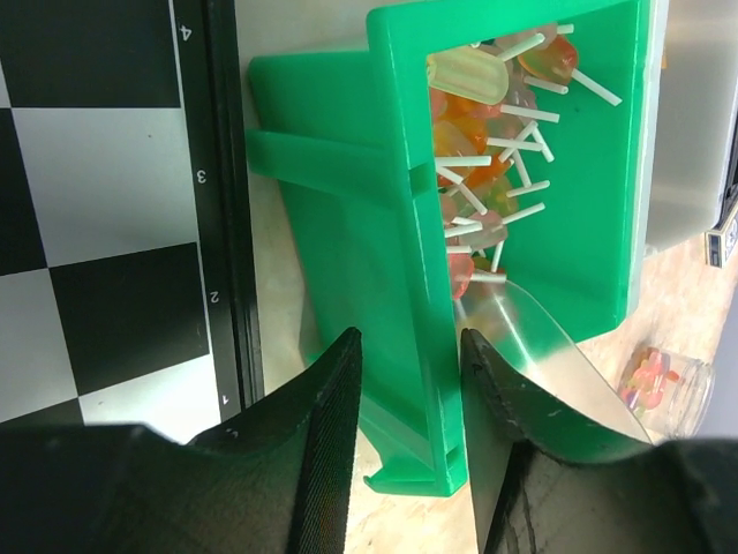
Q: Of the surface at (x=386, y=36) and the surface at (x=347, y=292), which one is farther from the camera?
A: the surface at (x=347, y=292)
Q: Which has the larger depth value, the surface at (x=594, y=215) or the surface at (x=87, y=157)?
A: the surface at (x=594, y=215)
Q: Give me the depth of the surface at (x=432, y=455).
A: 0.153 meters
